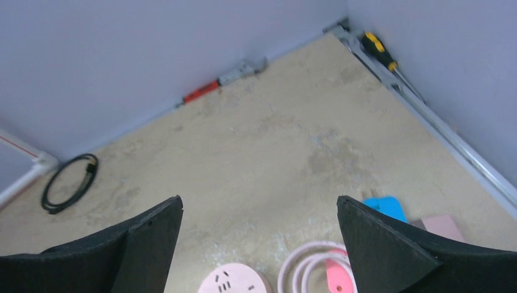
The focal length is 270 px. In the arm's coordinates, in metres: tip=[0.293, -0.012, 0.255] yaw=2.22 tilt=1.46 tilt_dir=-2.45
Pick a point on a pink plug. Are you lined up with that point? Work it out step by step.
Pink plug: at (339, 281)
Where the gripper would land, going straight down: (326, 277)
Gap right in the image ≈ 0.015 m
Gap up in the image ≈ -0.005 m
Image right, in the arm's axes = (cos(yaw), sin(yaw)) = (cos(2.22), sin(2.22)) = (-0.605, 0.797)
Image up, in the arm's axes = (-sin(yaw), cos(yaw)) = (-0.797, -0.605)
Move = gap right × image right + gap up × image up = 0.015 × (-0.605, 0.797) + (-0.005) × (-0.797, -0.605) = (-0.005, 0.015) m
Target = tip + move = (0.293, -0.012) + (-0.005, 0.015) = (0.288, 0.003) m
Length of the move = √((-0.005)² + 0.015²) = 0.016 m
Lined up (within 0.02 m)? 0.016 < 0.02, so yes
